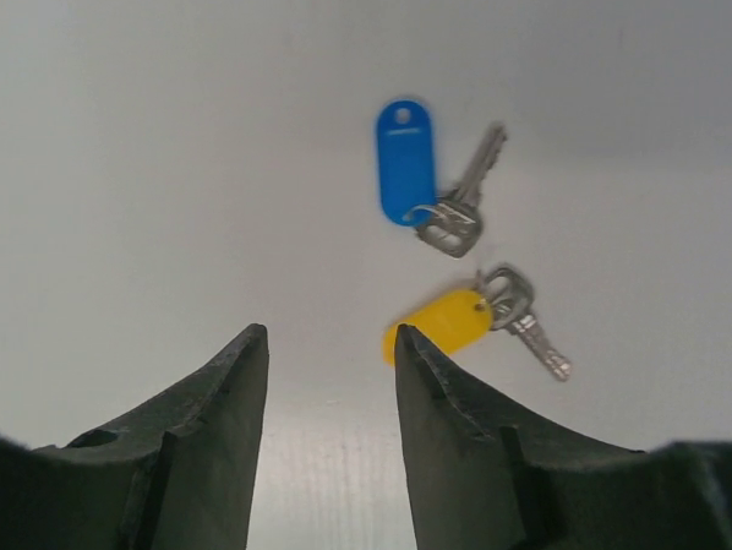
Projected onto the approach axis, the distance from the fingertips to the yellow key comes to 1.6 inches.
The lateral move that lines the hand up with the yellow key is 1.9 inches to the right.
